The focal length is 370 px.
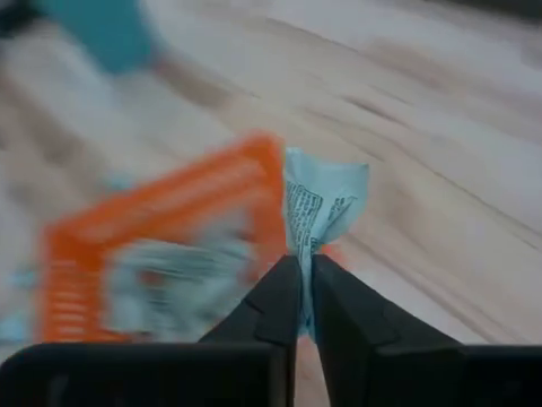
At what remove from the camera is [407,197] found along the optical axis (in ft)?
0.798

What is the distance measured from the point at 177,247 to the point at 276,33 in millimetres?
249

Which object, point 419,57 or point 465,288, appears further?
point 419,57

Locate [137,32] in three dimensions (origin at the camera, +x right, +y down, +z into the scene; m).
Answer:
(-0.135, -0.173, 0.370)

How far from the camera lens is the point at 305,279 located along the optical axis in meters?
0.101

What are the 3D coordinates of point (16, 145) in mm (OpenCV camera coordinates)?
(-259, -59, 369)

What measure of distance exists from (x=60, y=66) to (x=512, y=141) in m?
0.469

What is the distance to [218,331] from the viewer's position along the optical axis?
0.063m

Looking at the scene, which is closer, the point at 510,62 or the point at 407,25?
the point at 510,62

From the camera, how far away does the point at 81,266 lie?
229 millimetres

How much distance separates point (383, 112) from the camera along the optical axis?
28.6 cm

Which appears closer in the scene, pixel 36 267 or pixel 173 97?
pixel 36 267

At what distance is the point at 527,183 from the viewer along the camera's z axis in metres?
0.230

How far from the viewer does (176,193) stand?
0.229 meters

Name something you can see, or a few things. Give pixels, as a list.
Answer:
- Stevia sachet (318, 204)

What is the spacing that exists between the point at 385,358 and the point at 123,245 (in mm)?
222

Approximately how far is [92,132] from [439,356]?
375 millimetres

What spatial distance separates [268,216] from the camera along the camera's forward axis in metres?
0.254
